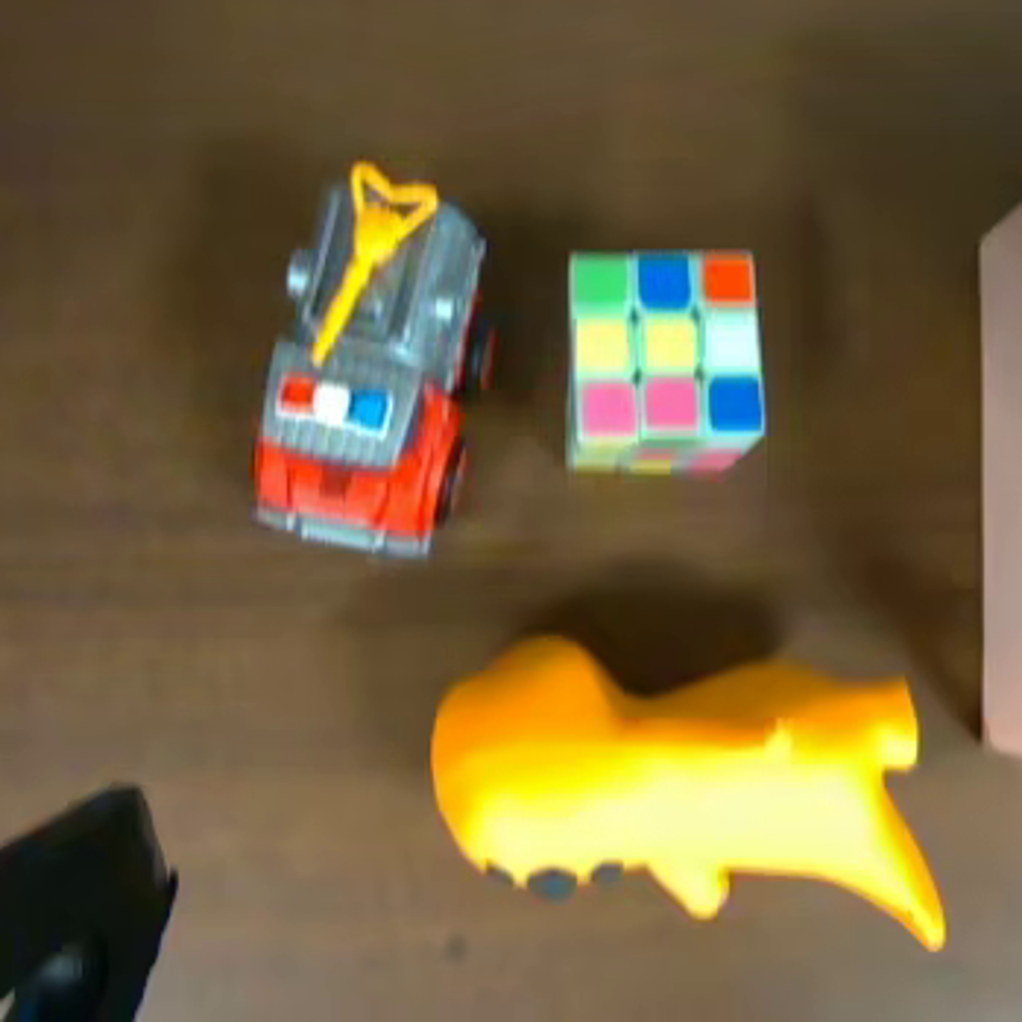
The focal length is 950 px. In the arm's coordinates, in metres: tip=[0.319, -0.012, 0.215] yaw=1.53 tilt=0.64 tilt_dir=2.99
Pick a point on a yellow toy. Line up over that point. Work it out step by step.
Yellow toy: at (704, 783)
Where the gripper would land: (573, 733)
Error right in the image ≈ 0.036 m
Error up in the image ≈ -0.014 m
Image right, in the arm's axes = (cos(yaw), sin(yaw)) = (cos(1.53), sin(1.53)) = (0.041, 0.999)
Image up, in the arm's axes = (-sin(yaw), cos(yaw)) = (-0.999, 0.041)
Move = error right × image right + error up × image up = 0.036 × (0.041, 0.999) + (-0.014) × (-0.999, 0.041) = (0.015, 0.035) m
Goal = tip + move = (0.319, -0.012) + (0.015, 0.035) = (0.334, 0.023) m
Length of the move = √(0.015² + 0.035²) = 0.038 m
Lined up already (within 0.02 m)? 0.038 ≥ 0.02, so no
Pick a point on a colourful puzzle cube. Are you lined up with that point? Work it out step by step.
Colourful puzzle cube: at (666, 408)
Where the gripper would land: (573, 733)
Error right in the image ≈ 0.025 m
Error up in the image ≈ 0.092 m
Image right, in the arm's axes = (cos(yaw), sin(yaw)) = (cos(1.53), sin(1.53)) = (0.041, 0.999)
Image up, in the arm's axes = (-sin(yaw), cos(yaw)) = (-0.999, 0.041)
Move = error right × image right + error up × image up = 0.025 × (0.041, 0.999) + 0.092 × (-0.999, 0.041) = (-0.091, 0.029) m
Goal = tip + move = (0.319, -0.012) + (-0.091, 0.029) = (0.228, 0.017) m
Length of the move = √((-0.091)² + 0.029²) = 0.096 m
Lined up (within 0.02 m)? 0.096 ≥ 0.02, so no
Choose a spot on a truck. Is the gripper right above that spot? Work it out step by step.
Truck: at (379, 367)
Where the gripper would land: (573, 733)
Error right in the image ≈ -0.056 m
Error up in the image ≈ 0.099 m
Image right, in the arm's axes = (cos(yaw), sin(yaw)) = (cos(1.53), sin(1.53)) = (0.041, 0.999)
Image up, in the arm's axes = (-sin(yaw), cos(yaw)) = (-0.999, 0.041)
Move = error right × image right + error up × image up = -0.056 × (0.041, 0.999) + 0.099 × (-0.999, 0.041) = (-0.101, -0.052) m
Goal = tip + move = (0.319, -0.012) + (-0.101, -0.052) = (0.218, -0.064) m
Length of the move = √((-0.101)² + (-0.052)²) = 0.114 m
Lined up (within 0.02 m)? 0.114 ≥ 0.02, so no
